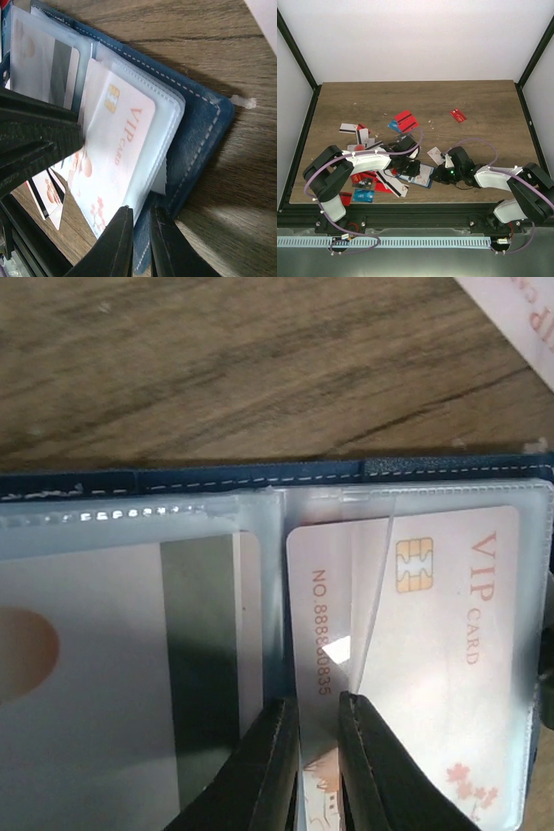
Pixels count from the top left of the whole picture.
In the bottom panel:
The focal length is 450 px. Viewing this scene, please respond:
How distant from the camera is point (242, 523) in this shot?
8.2 centimetres

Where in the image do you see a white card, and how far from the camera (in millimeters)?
(450, 659), 99 millimeters

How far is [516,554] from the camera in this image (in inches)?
3.90

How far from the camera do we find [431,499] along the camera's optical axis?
0.091m

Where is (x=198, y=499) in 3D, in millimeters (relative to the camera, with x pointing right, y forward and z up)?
(-13, 79, 9)

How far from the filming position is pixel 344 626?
91 millimetres

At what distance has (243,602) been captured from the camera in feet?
0.279

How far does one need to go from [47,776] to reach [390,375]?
0.101 metres

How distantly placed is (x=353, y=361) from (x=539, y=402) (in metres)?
0.055

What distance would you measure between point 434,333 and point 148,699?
3.73 inches

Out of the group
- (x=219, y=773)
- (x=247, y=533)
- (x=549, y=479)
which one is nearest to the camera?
(x=219, y=773)

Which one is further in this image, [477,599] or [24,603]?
[477,599]

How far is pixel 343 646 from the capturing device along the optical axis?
0.092m

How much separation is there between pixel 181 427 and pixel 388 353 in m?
0.046

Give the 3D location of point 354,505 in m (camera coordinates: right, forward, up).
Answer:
(0.015, 0.088, 0.010)

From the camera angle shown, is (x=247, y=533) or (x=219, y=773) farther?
(x=247, y=533)

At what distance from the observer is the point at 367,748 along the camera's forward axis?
0.067 metres

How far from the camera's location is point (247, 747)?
69 mm
